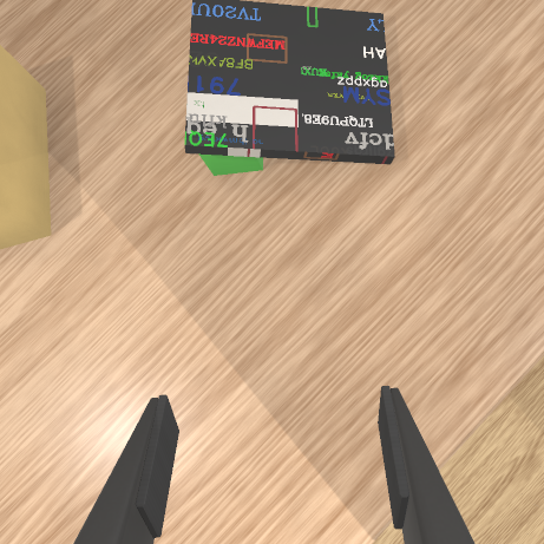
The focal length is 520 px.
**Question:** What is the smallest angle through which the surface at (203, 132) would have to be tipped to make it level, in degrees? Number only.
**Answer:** 19

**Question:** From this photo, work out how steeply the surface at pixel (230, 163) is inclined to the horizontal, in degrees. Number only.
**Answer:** 90

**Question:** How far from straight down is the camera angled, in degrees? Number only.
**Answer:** 23

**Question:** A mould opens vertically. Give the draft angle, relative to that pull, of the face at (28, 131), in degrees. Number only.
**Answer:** 0

